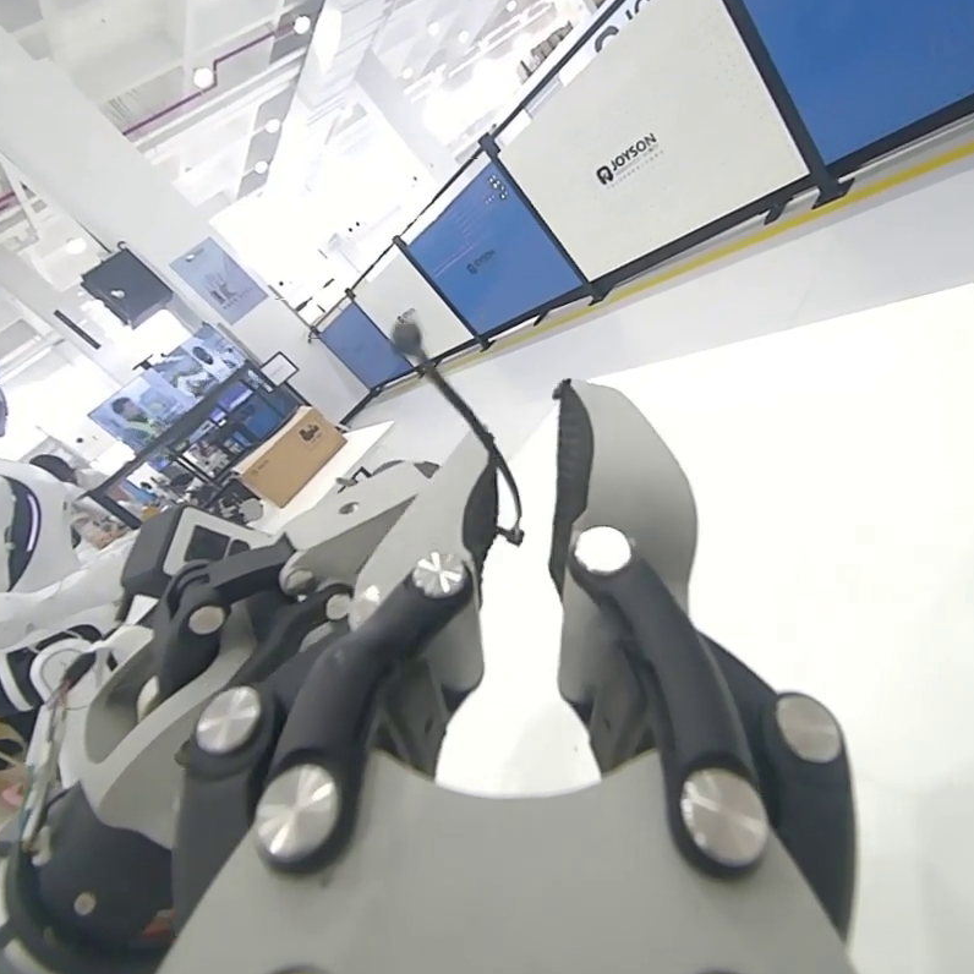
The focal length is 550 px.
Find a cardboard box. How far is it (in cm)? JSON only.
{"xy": [285, 464], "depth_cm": 163.5}
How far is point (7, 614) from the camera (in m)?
1.053
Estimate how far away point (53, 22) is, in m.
3.563
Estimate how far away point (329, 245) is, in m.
5.119
